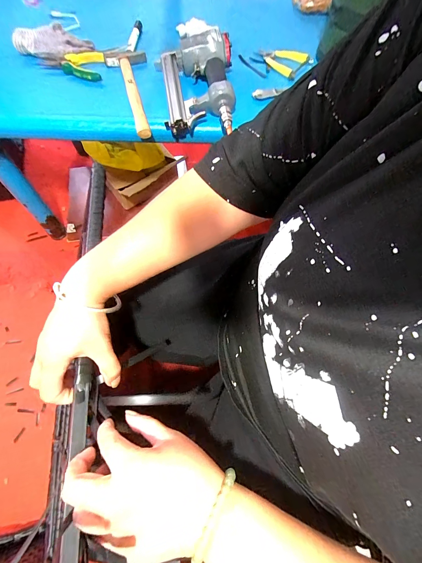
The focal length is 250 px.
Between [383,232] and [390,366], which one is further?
[383,232]

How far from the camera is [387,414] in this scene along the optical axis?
14.1 centimetres

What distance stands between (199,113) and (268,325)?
1.499ft

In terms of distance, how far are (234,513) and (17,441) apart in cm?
81.9

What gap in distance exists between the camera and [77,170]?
1.156 m

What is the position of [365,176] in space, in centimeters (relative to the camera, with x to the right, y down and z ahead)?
(10.7, -7.3, 17.6)

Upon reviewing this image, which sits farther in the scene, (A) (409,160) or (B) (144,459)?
(B) (144,459)

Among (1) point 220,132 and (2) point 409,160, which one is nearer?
(2) point 409,160

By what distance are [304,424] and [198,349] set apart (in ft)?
0.772

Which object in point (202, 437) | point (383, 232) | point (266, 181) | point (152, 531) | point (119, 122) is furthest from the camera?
point (119, 122)

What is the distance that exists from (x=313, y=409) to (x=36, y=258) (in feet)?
3.528

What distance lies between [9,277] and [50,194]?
1.357 ft

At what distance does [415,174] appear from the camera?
0.159m

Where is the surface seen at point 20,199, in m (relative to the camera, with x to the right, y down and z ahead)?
(-0.589, -0.255, 0.790)

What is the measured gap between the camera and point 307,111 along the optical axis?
0.213 m

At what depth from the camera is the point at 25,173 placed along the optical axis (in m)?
1.060

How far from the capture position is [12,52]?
0.606 meters

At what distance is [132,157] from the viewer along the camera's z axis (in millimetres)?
934

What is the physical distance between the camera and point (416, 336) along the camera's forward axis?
13.7 centimetres

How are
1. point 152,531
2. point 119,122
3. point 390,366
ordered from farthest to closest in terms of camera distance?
point 119,122
point 152,531
point 390,366

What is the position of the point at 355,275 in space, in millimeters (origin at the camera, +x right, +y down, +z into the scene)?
(102, -4, 179)

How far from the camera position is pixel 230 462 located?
28.4cm

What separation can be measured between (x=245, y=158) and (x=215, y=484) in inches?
11.67
